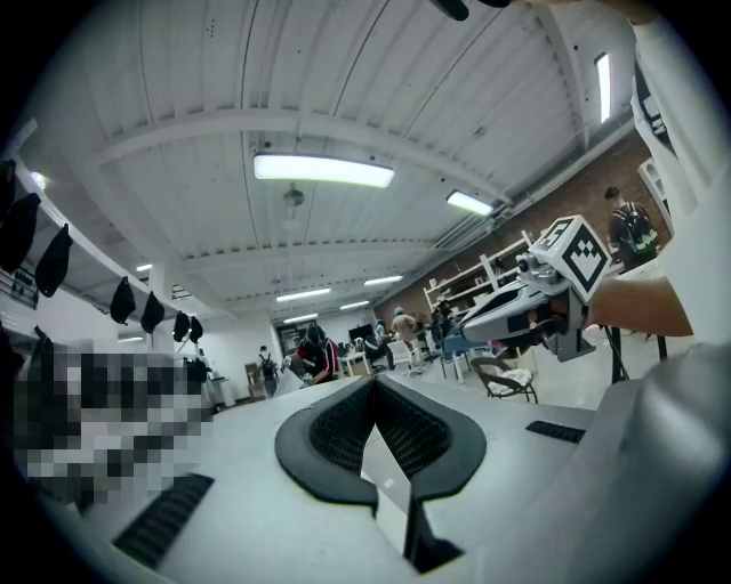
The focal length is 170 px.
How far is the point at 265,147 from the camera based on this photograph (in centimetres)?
113.1

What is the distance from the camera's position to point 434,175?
208.2 centimetres

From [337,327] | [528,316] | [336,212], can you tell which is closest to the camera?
[528,316]

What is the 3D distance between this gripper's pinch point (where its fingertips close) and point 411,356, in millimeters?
4054

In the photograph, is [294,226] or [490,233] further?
[490,233]

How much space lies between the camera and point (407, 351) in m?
3.788

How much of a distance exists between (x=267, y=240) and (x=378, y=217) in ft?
5.893

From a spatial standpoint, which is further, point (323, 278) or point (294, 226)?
point (323, 278)

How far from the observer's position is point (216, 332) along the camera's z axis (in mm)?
3823

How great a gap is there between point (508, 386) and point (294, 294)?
4023mm

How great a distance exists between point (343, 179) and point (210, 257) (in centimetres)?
235.6

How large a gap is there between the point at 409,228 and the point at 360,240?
40.57 inches

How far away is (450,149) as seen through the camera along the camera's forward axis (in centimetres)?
167.3

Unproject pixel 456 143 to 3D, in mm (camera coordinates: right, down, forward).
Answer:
(1017, -1764, 1576)

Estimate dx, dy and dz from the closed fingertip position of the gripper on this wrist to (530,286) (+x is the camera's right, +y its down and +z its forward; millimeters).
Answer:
(188, -57, 59)

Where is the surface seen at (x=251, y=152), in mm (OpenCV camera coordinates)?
(-1067, -1234, 1115)

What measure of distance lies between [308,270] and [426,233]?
9.159ft

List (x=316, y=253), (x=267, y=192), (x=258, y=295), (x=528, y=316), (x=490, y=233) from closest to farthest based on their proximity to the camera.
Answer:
(x=528, y=316) → (x=267, y=192) → (x=316, y=253) → (x=490, y=233) → (x=258, y=295)

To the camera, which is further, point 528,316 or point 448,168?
point 448,168

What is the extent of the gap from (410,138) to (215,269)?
125.12 inches

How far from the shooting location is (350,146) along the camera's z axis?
1.434m

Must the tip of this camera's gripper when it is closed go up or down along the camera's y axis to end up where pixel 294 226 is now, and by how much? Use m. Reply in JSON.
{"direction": "up", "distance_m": 0.793}

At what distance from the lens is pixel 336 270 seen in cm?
415.7

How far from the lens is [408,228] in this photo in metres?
3.341

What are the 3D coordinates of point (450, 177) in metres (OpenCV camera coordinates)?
(1.101, -1.569, 2.035)

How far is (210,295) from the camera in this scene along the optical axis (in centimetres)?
287.9

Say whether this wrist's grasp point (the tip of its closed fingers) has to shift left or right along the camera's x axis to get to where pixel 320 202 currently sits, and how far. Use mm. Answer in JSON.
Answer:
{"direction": "left", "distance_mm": 668}
